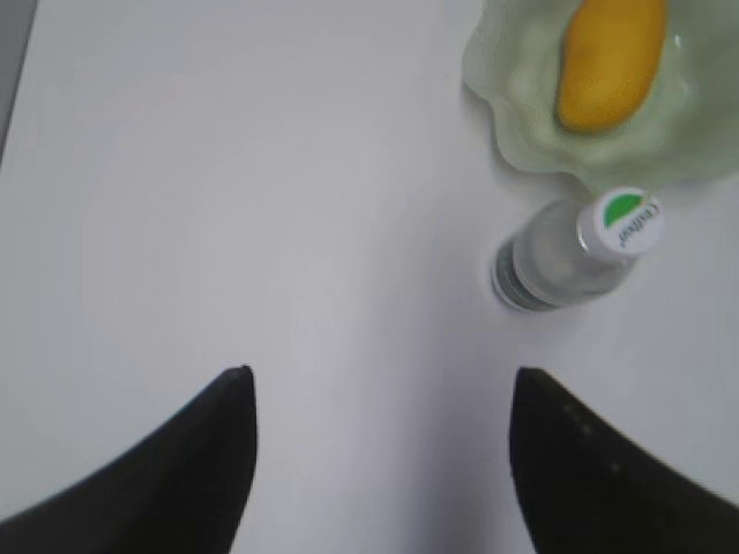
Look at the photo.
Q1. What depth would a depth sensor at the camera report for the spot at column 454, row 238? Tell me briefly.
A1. In camera coordinates, the spot at column 454, row 238 has a depth of 16.4in.

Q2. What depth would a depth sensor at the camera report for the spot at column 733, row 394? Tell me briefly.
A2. In camera coordinates, the spot at column 733, row 394 has a depth of 15.6in.

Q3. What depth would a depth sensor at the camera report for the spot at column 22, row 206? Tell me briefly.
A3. In camera coordinates, the spot at column 22, row 206 has a depth of 16.8in.

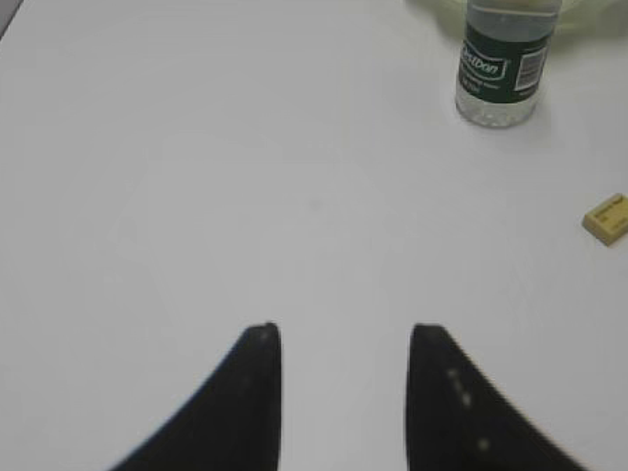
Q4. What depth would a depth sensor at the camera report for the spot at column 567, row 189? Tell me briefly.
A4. In camera coordinates, the spot at column 567, row 189 has a depth of 18.0in.

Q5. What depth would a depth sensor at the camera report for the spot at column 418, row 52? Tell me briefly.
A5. In camera coordinates, the spot at column 418, row 52 has a depth of 21.8in.

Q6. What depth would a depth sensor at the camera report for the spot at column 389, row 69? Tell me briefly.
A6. In camera coordinates, the spot at column 389, row 69 has a depth of 21.3in.

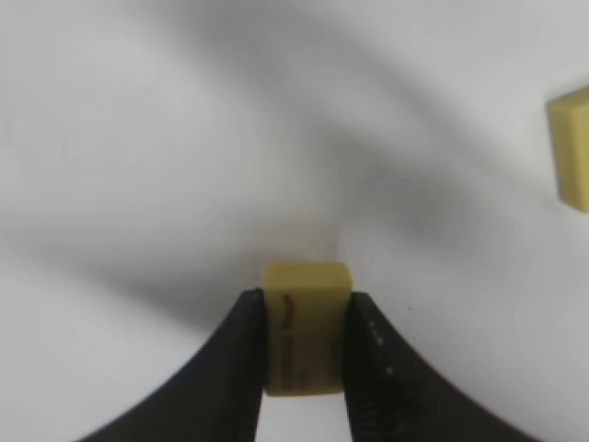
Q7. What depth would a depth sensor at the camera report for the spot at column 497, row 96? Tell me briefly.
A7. In camera coordinates, the spot at column 497, row 96 has a depth of 5.1in.

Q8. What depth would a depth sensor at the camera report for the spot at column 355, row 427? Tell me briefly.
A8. In camera coordinates, the spot at column 355, row 427 has a depth of 4.0in.

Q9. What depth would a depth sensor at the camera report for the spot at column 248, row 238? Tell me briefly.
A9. In camera coordinates, the spot at column 248, row 238 has a depth of 5.4in.

